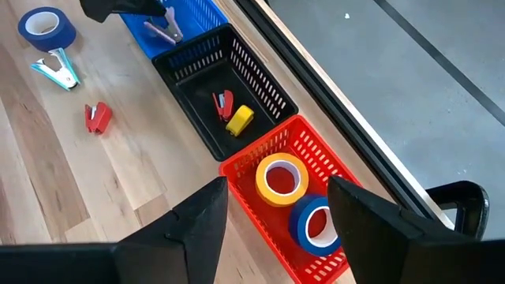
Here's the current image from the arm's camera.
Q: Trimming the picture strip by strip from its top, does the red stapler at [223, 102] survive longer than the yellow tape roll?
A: no
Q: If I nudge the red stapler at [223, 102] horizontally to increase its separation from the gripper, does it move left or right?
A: left
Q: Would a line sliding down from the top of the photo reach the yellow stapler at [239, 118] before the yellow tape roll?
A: yes
